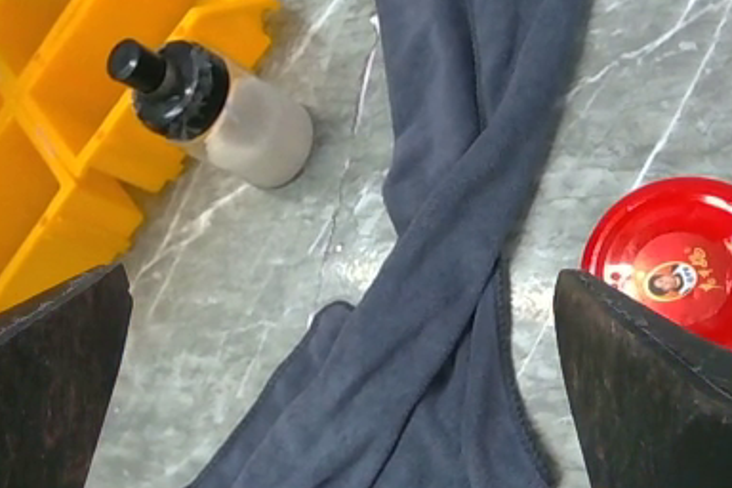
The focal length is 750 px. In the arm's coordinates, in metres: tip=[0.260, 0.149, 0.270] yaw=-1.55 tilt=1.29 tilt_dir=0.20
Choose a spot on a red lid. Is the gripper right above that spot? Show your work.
Red lid: at (694, 248)
Going straight down, the gripper lands at: (646, 397)
Offset right in the picture ≈ 0.050 m
Offset up in the picture ≈ 0.031 m
Picture right, in the arm's axes = (cos(yaw), sin(yaw)) = (cos(-1.55), sin(-1.55)) = (0.021, -1.000)
Picture up, in the arm's axes = (-sin(yaw), cos(yaw)) = (1.000, 0.021)
Move = offset right × picture right + offset up × picture up = 0.050 × (0.021, -1.000) + 0.031 × (1.000, 0.021) = (0.032, -0.049) m
Target = tip + move = (0.260, 0.149) + (0.032, -0.049) = (0.292, 0.100) m
Distance to move = √(0.032² + (-0.049)²) = 0.059 m
Lined up (within 0.02 m)? 0.059 ≥ 0.02, so no
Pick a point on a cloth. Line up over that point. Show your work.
Cloth: at (384, 462)
Going straight down, the gripper lands at: (646, 397)
Offset right in the picture ≈ -0.138 m
Offset up in the picture ≈ -0.027 m
Picture right, in the arm's axes = (cos(yaw), sin(yaw)) = (cos(-1.55), sin(-1.55)) = (0.021, -1.000)
Picture up, in the arm's axes = (-sin(yaw), cos(yaw)) = (1.000, 0.021)
Move = offset right × picture right + offset up × picture up = -0.138 × (0.021, -1.000) + (-0.027) × (1.000, 0.021) = (-0.030, 0.137) m
Target = tip + move = (0.260, 0.149) + (-0.030, 0.137) = (0.230, 0.286) m
Distance to move = √((-0.030)² + 0.137²) = 0.140 m
Lined up before moving (within 0.02 m)? 0.140 ≥ 0.02, so no
